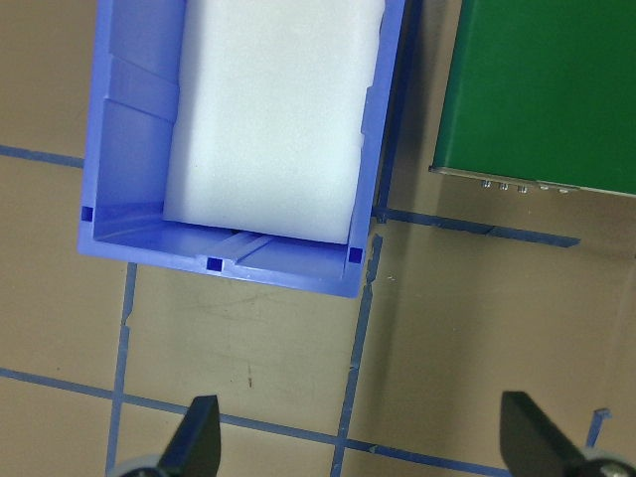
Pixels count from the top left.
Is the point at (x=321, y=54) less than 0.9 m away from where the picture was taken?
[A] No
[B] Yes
B
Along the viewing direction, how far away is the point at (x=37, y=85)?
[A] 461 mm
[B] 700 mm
A
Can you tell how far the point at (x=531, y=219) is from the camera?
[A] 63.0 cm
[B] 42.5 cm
B
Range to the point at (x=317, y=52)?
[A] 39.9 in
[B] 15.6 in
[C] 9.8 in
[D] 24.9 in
B
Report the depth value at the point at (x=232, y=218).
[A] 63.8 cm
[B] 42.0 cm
B
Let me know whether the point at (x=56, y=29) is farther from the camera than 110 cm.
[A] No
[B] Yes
A
